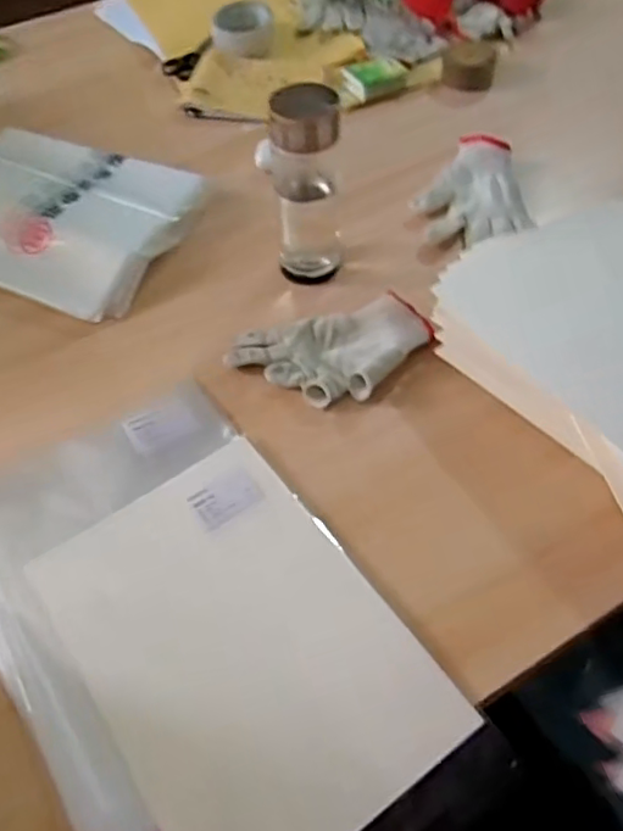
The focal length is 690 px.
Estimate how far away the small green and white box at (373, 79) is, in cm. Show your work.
Edge pixels: (339, 89), (408, 70)
True size ≈ 9.4 cm
Size in the image = √((408 − 339)² + (89 − 70)²) = 72 px
Distance = focal length × true size ÷ size in the image = 690 × 9.4 ÷ 72 = 90.1 cm
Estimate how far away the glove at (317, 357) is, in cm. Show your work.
Edge pixels: (231, 366), (419, 313)
True size ≈ 18.2 cm
Size in the image = √((419 − 231)² + (366 − 313)²) = 195 px
Distance = focal length × true size ÷ size in the image = 690 × 18.2 ÷ 195 = 64.4 cm
